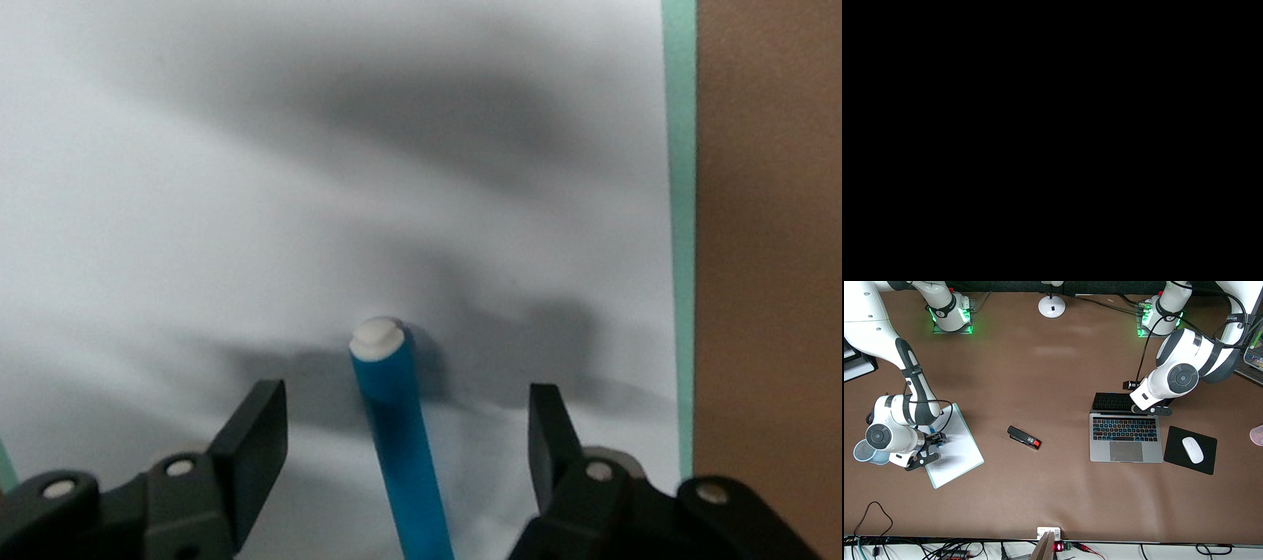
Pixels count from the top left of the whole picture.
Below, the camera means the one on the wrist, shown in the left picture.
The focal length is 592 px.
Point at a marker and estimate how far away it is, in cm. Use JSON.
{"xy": [393, 400], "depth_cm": 16.1}
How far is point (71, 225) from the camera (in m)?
0.163
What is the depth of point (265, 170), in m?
0.157
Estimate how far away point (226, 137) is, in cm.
15.4
